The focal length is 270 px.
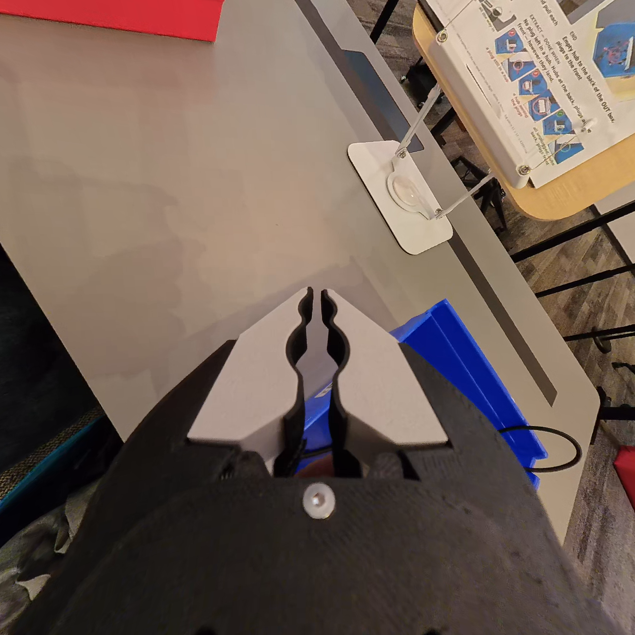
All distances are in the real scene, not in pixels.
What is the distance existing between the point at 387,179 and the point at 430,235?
128mm

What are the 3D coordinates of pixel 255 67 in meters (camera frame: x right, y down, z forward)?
(-0.098, -0.396, 0.423)

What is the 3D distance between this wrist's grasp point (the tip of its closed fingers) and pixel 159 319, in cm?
18.8

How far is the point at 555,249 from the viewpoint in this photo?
2.524m

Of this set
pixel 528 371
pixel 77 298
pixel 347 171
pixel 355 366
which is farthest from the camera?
pixel 528 371

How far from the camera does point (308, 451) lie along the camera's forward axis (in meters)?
0.284

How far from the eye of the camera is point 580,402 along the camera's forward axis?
1.850 feet

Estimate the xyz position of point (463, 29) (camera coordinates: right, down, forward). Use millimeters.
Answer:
(180, -353, 327)

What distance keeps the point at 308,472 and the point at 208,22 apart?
0.589 metres

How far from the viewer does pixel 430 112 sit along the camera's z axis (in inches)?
85.44

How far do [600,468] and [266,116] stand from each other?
2742 mm

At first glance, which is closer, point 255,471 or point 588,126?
point 255,471

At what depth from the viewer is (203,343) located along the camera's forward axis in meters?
0.271

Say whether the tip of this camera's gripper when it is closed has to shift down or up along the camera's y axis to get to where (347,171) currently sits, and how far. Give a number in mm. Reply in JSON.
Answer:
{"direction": "up", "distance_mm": 232}

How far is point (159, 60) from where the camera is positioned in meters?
0.346

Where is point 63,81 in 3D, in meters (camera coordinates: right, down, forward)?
(-0.271, -0.251, 0.284)

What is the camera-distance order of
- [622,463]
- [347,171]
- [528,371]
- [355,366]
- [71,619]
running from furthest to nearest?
[622,463]
[528,371]
[347,171]
[355,366]
[71,619]

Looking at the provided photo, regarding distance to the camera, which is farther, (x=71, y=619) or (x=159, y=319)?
(x=159, y=319)

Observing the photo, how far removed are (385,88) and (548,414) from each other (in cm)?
75.0

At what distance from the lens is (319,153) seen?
1.413 feet

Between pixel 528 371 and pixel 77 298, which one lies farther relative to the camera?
pixel 528 371

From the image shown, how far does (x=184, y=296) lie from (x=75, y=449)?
51.0 cm

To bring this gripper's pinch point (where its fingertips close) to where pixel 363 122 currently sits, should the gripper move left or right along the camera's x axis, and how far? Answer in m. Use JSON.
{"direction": "right", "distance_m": 0.087}

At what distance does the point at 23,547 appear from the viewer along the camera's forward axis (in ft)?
1.385

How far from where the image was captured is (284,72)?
1.482ft

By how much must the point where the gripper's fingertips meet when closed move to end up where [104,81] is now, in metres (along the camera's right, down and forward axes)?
(-0.245, -0.255, 0.153)

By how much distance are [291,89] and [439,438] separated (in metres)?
0.567
